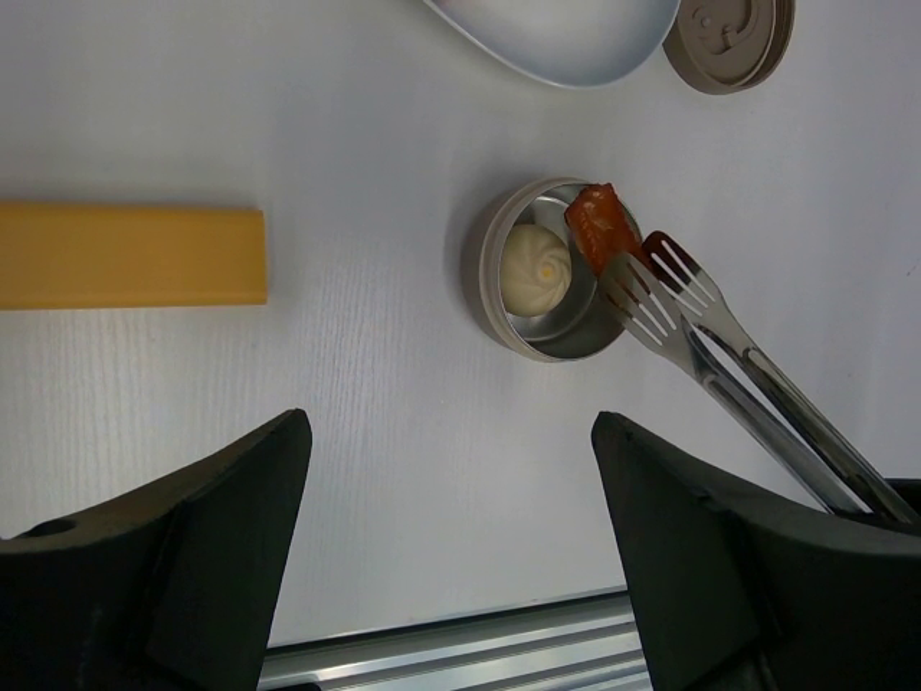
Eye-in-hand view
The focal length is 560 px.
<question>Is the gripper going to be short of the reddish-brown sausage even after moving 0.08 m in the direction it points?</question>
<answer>Yes</answer>
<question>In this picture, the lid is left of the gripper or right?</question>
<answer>Right</answer>
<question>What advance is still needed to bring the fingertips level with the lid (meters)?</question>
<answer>0.370 m</answer>
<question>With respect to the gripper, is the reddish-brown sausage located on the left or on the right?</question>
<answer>Right</answer>
